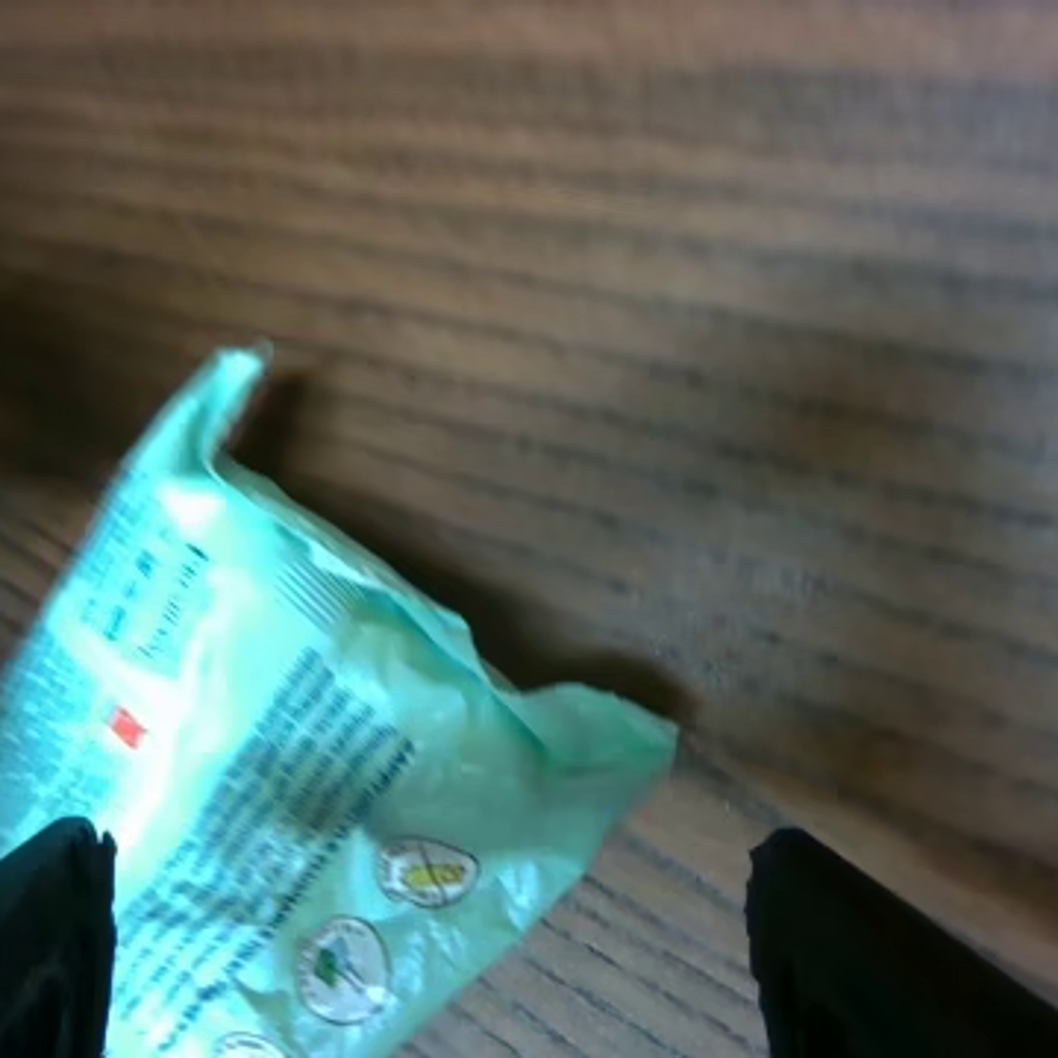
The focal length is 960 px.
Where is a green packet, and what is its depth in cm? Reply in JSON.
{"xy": [360, 806], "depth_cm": 11.3}
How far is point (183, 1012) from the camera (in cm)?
12.5
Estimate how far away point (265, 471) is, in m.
0.14
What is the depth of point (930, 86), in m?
0.11
